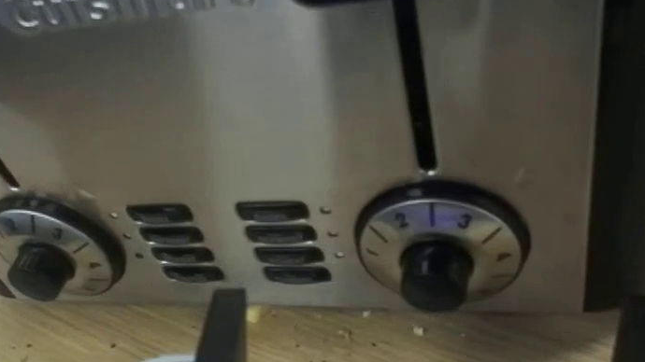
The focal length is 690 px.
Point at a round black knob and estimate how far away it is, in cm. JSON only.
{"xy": [41, 269], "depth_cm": 23.7}
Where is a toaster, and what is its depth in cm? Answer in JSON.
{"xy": [323, 99], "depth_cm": 17.8}
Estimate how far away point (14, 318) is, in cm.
29.9
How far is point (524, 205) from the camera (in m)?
0.188
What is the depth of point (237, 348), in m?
0.131
